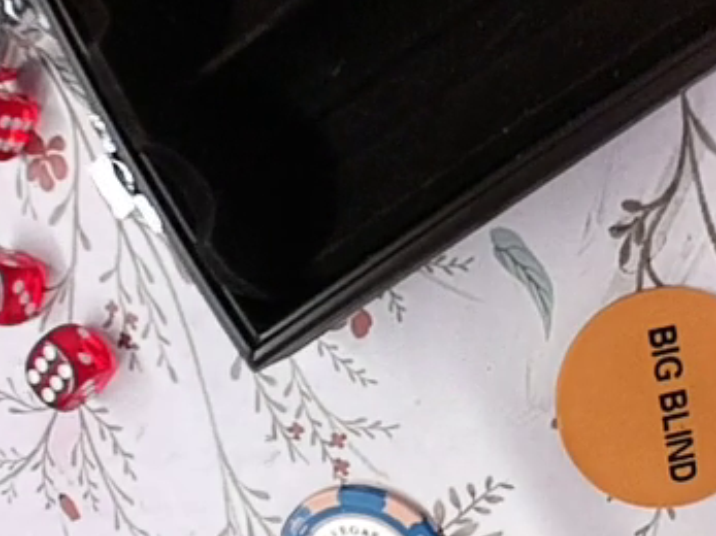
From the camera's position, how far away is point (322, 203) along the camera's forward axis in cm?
13.7

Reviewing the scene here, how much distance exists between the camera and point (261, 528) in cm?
16.2

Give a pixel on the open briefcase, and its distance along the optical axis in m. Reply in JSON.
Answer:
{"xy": [467, 223], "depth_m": 0.113}

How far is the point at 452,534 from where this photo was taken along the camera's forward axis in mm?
151

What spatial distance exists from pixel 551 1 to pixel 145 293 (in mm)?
113

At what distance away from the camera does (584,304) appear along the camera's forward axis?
0.461 feet

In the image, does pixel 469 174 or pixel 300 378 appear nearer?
pixel 469 174

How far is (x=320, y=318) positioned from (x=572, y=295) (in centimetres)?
5.5

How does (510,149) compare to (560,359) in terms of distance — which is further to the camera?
(560,359)

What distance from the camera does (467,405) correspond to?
14.8cm

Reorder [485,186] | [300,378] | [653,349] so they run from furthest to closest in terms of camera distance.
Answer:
[300,378]
[653,349]
[485,186]

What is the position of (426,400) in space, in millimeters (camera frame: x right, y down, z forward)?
(15, 29, 150)

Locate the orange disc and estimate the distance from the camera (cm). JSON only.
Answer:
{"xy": [667, 398], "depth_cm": 13.3}

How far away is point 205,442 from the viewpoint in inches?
6.46

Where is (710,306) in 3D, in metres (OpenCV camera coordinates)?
(0.072, 0.008, 0.132)

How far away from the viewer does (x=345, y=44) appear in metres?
0.136

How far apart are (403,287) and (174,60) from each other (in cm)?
6.7

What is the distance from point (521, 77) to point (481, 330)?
0.053 m

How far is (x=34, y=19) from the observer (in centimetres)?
14.6
